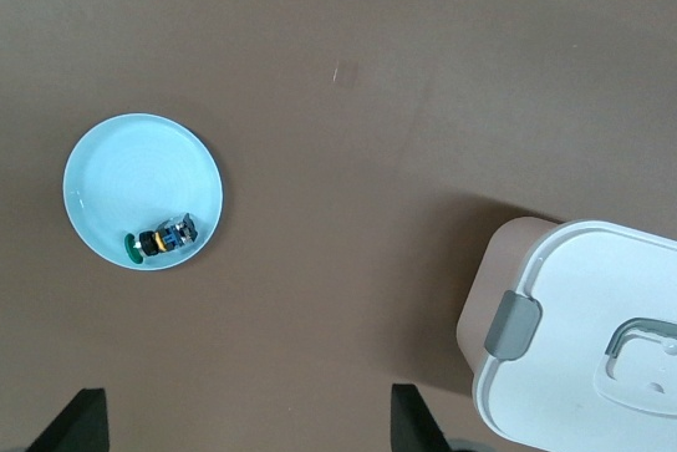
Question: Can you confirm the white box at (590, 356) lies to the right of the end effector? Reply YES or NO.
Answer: YES

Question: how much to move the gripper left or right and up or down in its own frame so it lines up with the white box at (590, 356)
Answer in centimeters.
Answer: right 30.1cm, down 9.9cm

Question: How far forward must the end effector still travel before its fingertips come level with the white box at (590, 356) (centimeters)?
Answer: 28.1cm

